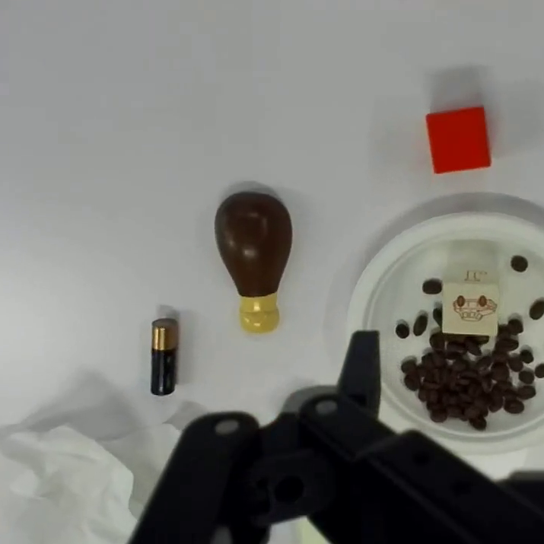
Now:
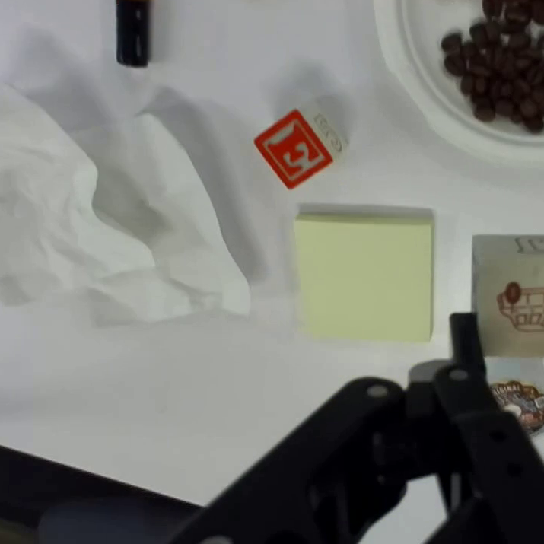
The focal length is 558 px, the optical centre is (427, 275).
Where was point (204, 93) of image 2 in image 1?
[218, 404]
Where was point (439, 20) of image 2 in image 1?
[398, 350]
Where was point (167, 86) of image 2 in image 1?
[190, 400]
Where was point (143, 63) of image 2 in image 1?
[170, 390]
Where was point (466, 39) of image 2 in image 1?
[419, 362]
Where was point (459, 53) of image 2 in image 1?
[415, 372]
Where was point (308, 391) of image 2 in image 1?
out of view
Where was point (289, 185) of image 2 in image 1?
hidden
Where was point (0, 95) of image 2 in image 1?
[55, 416]
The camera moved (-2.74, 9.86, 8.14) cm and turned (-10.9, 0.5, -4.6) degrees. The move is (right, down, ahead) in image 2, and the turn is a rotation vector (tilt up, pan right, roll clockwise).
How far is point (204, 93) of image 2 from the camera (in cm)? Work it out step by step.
Same point in image 1: (218, 404)
Lens distortion: small
With the camera's turn undone = (218, 404) rotated by (10.9, -0.5, 4.6) degrees = (212, 279)
Parallax in y = 279 - 93 = 186 px
Pixels from centre = 279 - 275 = 4 px
Depth = (focal length · move down - pixels from centre · move ahead) / parallax = (558 · 9.86 - 4 · 8.14) / 186 = (5501.88 - 32.56) / 186 = 5469.32 / 186 = 29.4 cm
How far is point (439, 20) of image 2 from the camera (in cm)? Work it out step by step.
Same point in image 1: (398, 350)
Lens distortion: small
With the camera's turn undone = (398, 350) rotated by (10.9, -0.5, 4.6) degrees = (392, 241)
Parallax in y = 241 - 20 = 221 px
Pixels from centre = 241 - 275 = -34 px
Depth = (focal length · move down - pixels from centre · move ahead) / parallax = (558 · 9.86 - (-34) · 8.14) / 221 = (5501.88 - (-276.76)) / 221 = 5778.64 / 221 = 26.1 cm
